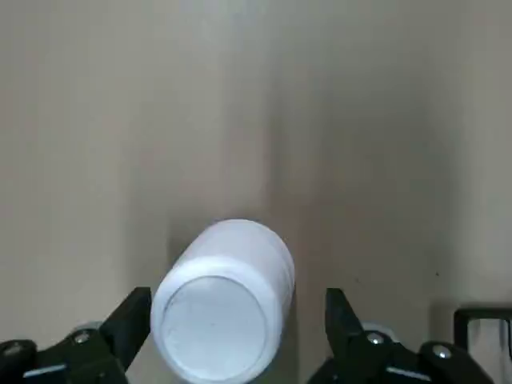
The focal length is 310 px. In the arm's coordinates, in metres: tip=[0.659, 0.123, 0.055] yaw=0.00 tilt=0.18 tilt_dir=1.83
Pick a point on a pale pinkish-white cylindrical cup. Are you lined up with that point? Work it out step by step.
Pale pinkish-white cylindrical cup: pixel (223, 305)
Where the gripper would land: (240, 297)
Error right in the picture ~ -0.003 m
Error up in the picture ~ 0.006 m (measured parallel to the ground, though from here the point appears below the landing spot)
Picture right, in the arm's axes = (cos(yaw), sin(yaw)) = (cos(0.00), sin(0.00)) = (1.000, 0.000)
Picture up, in the arm's axes = (-sin(yaw), cos(yaw)) = (0.000, 1.000)
Move = error right * picture right + error up * picture up = -0.003 * (1.000, 0.000) + 0.006 * (0.000, 1.000) = (-0.003, 0.006) m
Target = tip + move = (0.659, 0.123) + (-0.003, 0.006) = (0.656, 0.129) m
Distance to move = sqrt((-0.003)**2 + 0.006**2) = 0.007 m
Lined up (within 0.02 m)? 0.007 < 0.02, so yes
